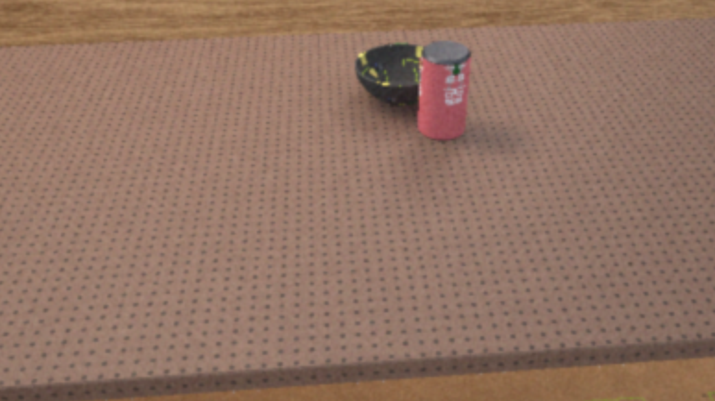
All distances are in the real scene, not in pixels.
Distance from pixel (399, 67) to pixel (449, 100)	20 cm
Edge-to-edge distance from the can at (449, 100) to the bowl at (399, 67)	1 cm
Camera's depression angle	38 deg
